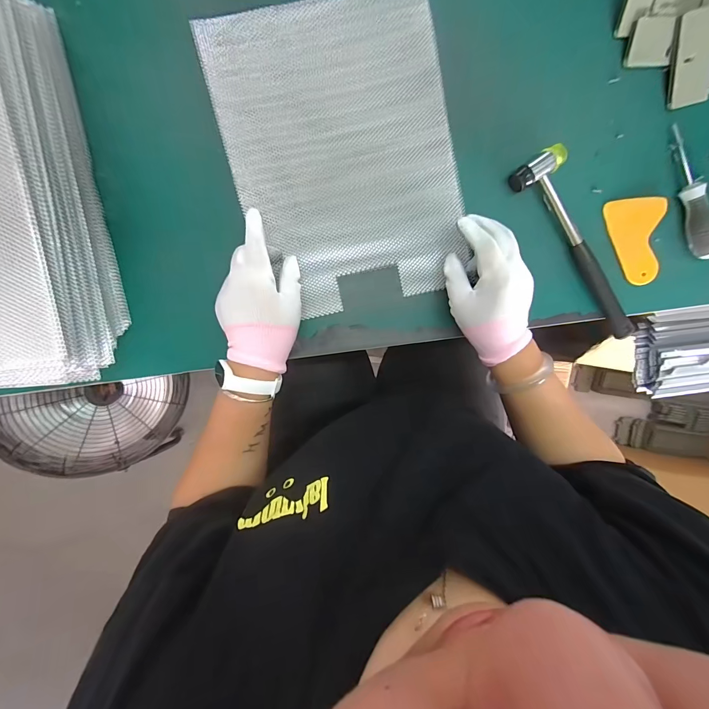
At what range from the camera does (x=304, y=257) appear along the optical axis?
0.394m

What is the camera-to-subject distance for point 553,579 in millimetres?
206

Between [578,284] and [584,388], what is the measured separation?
2.445 feet

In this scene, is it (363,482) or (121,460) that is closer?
(363,482)

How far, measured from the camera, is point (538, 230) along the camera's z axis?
0.412m

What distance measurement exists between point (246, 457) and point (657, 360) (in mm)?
702

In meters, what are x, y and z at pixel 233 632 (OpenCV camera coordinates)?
(-0.070, 0.159, 0.191)

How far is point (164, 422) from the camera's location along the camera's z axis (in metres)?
0.968

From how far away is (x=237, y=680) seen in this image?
17.4 centimetres

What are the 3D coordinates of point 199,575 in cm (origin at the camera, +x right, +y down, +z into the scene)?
(-10.5, 14.9, 22.6)

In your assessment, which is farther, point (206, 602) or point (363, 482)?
point (363, 482)

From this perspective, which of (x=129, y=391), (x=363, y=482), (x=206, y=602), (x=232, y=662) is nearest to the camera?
(x=232, y=662)

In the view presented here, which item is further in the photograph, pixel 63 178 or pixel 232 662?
pixel 63 178

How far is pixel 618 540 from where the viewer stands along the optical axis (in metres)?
0.223

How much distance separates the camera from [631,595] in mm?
192

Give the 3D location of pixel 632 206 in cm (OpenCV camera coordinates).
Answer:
(32.0, -17.0, 38.5)

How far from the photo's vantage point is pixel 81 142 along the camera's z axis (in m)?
0.360

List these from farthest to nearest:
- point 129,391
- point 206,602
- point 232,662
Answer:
1. point 129,391
2. point 206,602
3. point 232,662

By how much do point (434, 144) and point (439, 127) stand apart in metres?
0.018

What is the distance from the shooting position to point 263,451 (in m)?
0.392

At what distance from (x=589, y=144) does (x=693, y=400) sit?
0.991m

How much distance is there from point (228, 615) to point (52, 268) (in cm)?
32.4

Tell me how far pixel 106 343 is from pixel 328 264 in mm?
258
